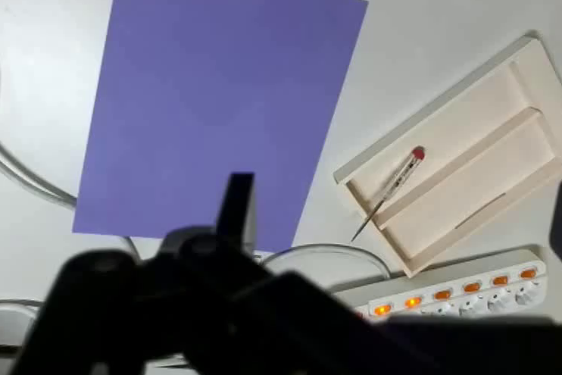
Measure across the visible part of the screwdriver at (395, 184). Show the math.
Actual size ≈ 15.1 cm
Edge pixels: (352, 241), (423, 148)
Apparent size = √((423 − 352)² + (241 − 148)²) = 117 px
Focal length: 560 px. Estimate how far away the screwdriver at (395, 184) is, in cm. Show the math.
Depth = focal length × actual size ÷ apparent size = 560 × 15.1 ÷ 117 = 72.3 cm
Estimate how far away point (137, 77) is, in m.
0.586
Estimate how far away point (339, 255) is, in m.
0.725
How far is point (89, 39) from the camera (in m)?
0.562
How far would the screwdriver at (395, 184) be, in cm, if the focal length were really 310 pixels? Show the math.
Depth = focal length × actual size ÷ apparent size = 310 × 15.1 ÷ 117 = 40.0 cm
